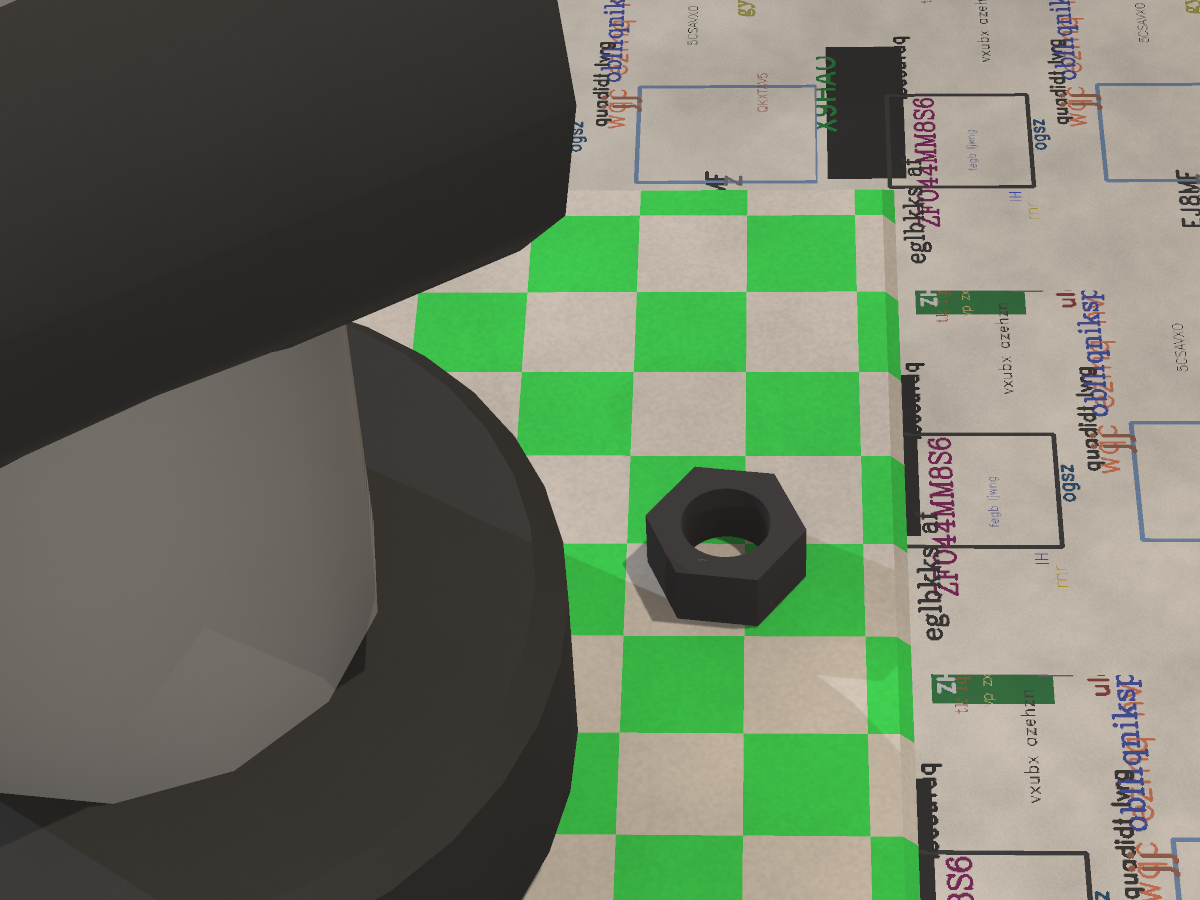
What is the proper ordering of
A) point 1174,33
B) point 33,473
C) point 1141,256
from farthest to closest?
point 1174,33 > point 1141,256 > point 33,473

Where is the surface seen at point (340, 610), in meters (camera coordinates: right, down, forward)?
(-0.031, 0.019, 0.387)

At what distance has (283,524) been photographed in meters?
0.365

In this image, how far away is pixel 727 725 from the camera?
43.0 centimetres

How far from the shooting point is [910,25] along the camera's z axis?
4.895 feet

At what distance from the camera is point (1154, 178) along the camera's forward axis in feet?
4.651

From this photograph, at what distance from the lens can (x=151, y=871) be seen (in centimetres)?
37.6

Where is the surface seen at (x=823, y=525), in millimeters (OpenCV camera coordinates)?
(31, 11, 453)

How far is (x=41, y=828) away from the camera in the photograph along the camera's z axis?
0.380m

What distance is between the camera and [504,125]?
0.321m

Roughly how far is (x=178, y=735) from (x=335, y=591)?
0.025 m

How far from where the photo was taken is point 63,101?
0.298 m

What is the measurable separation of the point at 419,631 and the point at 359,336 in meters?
0.052

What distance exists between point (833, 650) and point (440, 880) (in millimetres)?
77

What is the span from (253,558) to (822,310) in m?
0.142

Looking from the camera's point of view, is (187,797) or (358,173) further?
(187,797)

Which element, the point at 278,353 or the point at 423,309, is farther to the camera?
the point at 423,309
